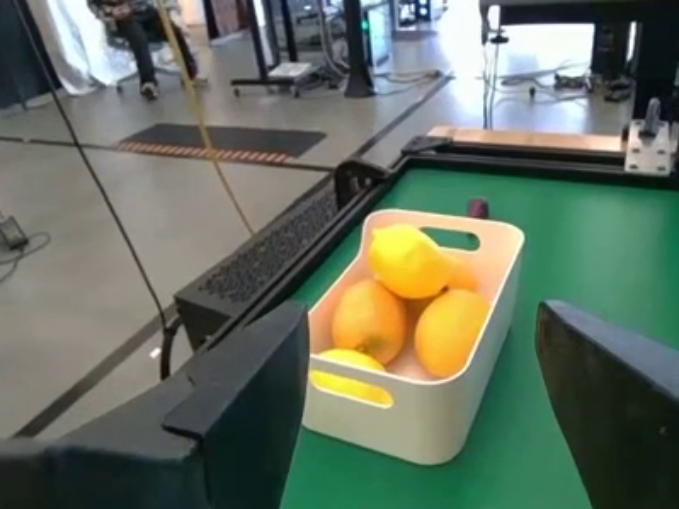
(1) How far does the arm still need to advance before the fingertips are even with the yellow lemon located at (410, 266)?
Solution: Approximately 281 millimeters.
